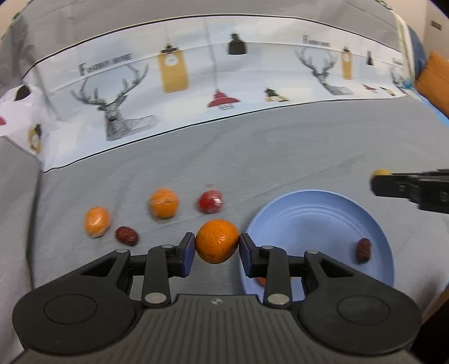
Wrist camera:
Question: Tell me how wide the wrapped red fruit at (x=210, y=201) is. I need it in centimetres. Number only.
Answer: 3

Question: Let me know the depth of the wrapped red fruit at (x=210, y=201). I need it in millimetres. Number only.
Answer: 265

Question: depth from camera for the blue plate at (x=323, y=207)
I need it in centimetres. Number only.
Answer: 26

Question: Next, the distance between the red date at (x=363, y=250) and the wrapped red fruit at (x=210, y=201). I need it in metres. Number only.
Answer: 0.21

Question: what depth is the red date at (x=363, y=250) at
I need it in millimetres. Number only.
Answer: 204

